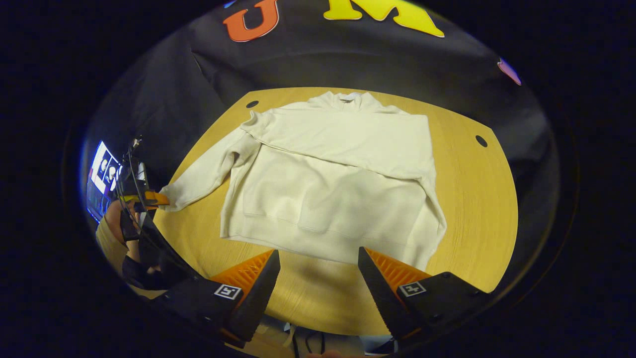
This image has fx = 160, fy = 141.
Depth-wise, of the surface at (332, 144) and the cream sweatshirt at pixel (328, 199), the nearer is the cream sweatshirt at pixel (328, 199).
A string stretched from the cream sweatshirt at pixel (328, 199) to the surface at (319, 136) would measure 187mm.
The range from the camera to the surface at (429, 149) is 296mm.
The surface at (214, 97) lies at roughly 642mm from the camera.
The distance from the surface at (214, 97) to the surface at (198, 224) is 818mm.
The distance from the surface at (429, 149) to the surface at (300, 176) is 298mm.
